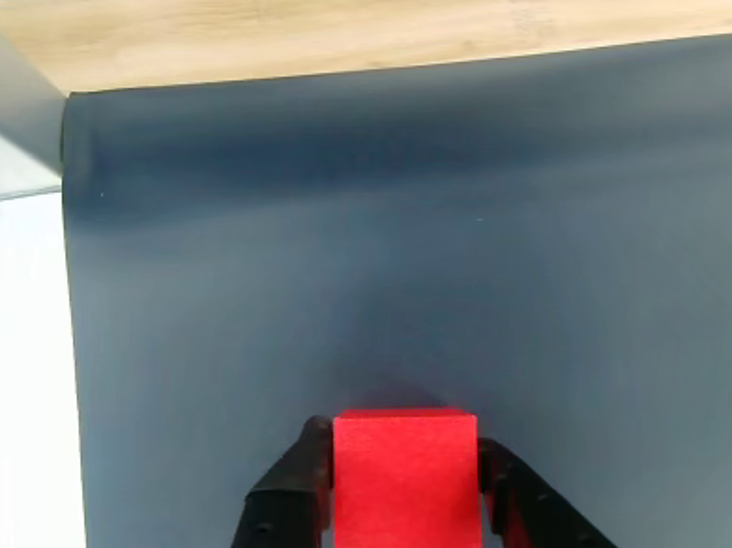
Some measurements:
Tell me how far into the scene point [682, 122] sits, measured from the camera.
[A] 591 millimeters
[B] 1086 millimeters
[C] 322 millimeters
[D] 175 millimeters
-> [D] 175 millimeters
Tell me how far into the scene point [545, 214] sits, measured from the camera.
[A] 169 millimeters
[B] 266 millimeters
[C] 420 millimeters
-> [A] 169 millimeters
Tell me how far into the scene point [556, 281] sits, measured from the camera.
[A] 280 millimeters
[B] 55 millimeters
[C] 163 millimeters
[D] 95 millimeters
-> [C] 163 millimeters
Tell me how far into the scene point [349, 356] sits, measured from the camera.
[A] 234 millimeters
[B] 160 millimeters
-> [B] 160 millimeters
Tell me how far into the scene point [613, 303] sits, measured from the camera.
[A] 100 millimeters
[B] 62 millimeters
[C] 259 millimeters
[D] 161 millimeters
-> [D] 161 millimeters
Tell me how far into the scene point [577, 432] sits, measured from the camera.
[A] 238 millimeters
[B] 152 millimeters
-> [B] 152 millimeters
